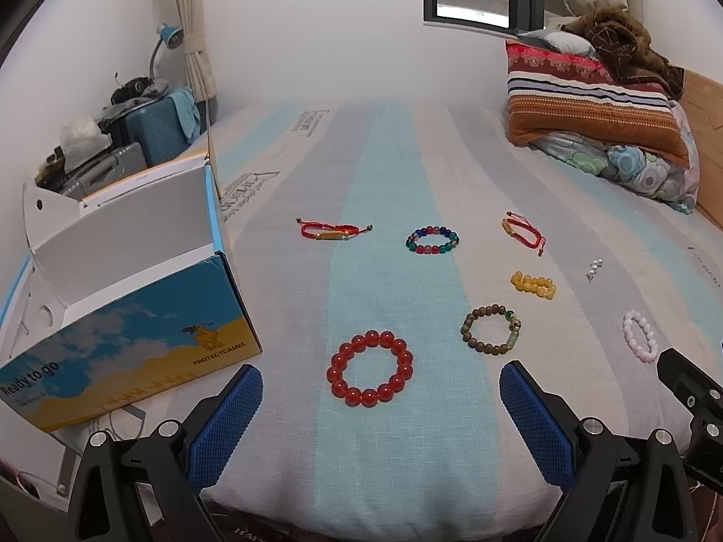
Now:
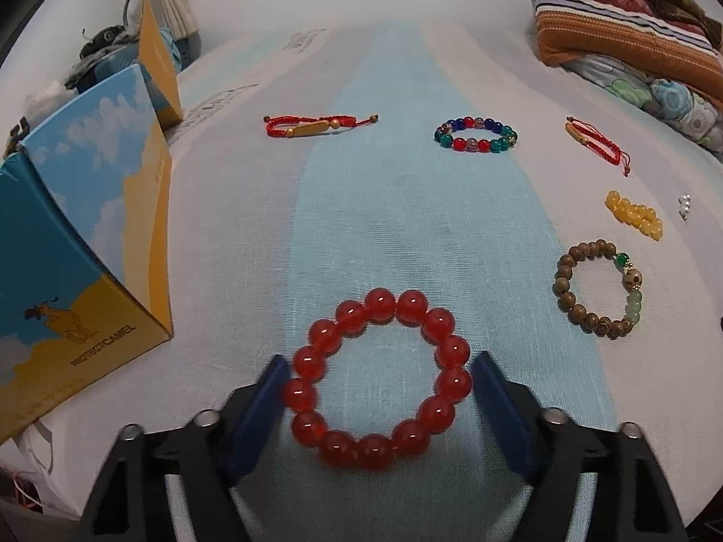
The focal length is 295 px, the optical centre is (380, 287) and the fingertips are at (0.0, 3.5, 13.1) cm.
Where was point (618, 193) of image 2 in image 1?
[521, 272]
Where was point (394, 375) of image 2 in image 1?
[378, 367]
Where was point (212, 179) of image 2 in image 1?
[269, 262]
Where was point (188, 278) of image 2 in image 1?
[269, 321]
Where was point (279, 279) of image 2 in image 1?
[322, 323]
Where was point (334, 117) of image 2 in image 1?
[345, 227]
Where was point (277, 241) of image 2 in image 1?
[320, 304]
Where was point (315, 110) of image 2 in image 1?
[330, 215]
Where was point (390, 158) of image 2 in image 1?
[379, 258]
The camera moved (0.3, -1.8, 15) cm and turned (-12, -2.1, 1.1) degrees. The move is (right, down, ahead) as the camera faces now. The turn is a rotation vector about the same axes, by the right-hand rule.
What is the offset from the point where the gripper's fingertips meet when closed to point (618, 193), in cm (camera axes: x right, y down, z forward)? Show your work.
Match in image 1: (521, 272)
Lens distortion: too large to triangulate
Depth ≈ 15.9 cm
Right of the camera ≈ 17.9 cm
Down from the camera ≈ -7.1 cm
From the fingertips = (right, down, depth) − fingertips = (17.9, -7.1, 15.9) − (0.0, 3.5, 13.1) = (17.9, -10.6, 2.8) cm
Is that point where the fingertips would close? no
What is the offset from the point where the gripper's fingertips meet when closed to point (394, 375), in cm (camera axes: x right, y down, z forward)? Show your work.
Match in image 1: (378, 367)
Lens distortion: small
Corrected for the turn = (378, 367) rotated by (12, 2.1, -1.1) degrees = (390, 303)
Parallax in y = 303 − 375 = -72 px
Pixels from centre = 303 − 287 = 16 px
Depth = (focal length × move down − pixels from centre × move ahead) / parallax = (295 × (-1.8) − 16 × 15) / (-72) = (-531 − 240) / (-72) = -771 / (-72) = 10.7 cm
Right of the camera = (x − centre x) × depth / focal length = (394 − 380) × 10.7 / 295 = 0.5 cm
Down from the camera = (y − centre y) × depth / focal length = (375 − 287) × 10.7 / 295 = 3.2 cm
From the fingertips = (right, down, depth) − fingertips = (0.5, 3.2, 10.7) − (0.0, 3.5, 13.1) = (0.5, -0.3, -2.4) cm
Is that point where the fingertips would close? yes
